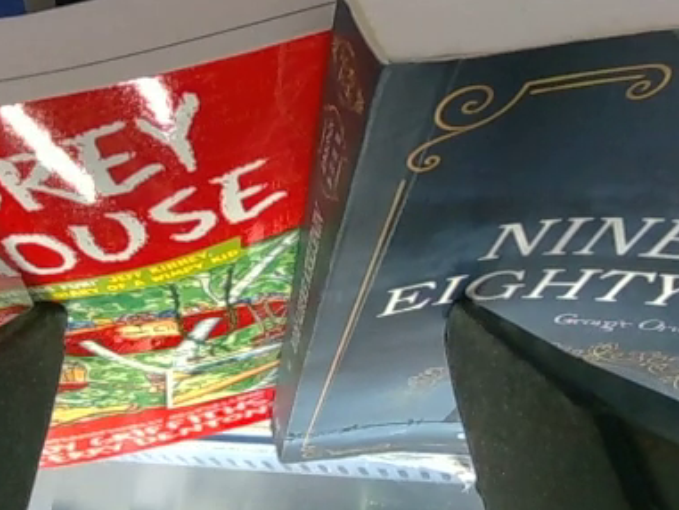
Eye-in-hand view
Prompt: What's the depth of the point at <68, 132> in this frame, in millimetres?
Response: 88 mm

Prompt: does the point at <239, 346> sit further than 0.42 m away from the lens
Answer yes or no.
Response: no

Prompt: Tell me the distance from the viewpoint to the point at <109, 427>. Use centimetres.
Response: 21.6 cm

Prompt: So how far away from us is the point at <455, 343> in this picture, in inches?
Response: 5.7 in

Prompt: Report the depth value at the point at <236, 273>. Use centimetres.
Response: 13.7 cm

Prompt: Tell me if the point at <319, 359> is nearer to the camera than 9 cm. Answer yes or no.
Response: no

